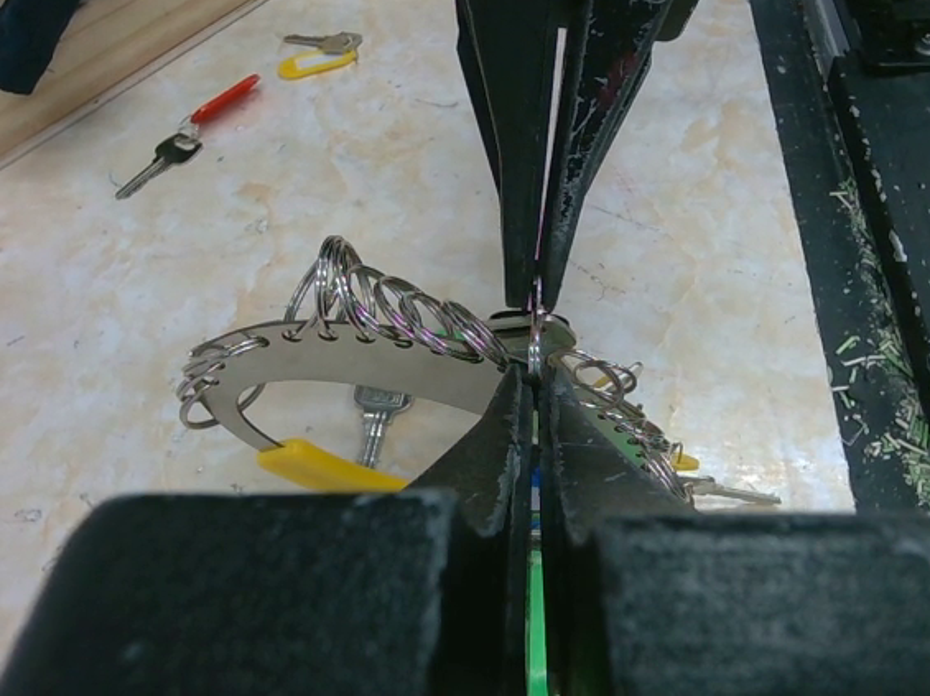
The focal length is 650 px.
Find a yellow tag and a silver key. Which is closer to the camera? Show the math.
Yellow tag: at (308, 63), depth ≈ 40.2 cm
Silver key: at (379, 403), depth ≈ 26.1 cm
Compare the depths: 26.1 < 40.2
Closer: silver key
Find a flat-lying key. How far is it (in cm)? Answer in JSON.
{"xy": [176, 148], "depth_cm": 35.9}
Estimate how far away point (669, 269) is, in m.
0.295
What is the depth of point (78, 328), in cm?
29.5
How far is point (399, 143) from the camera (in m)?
0.354
